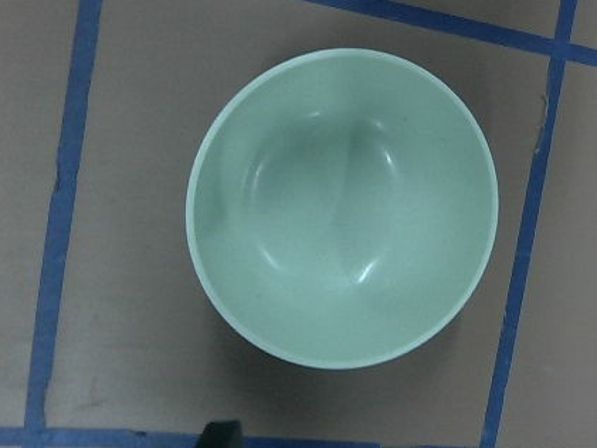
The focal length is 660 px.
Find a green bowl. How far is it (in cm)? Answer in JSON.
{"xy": [342, 197], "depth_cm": 33.6}
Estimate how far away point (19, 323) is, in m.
0.314
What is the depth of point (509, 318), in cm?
37.9
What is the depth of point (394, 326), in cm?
30.9
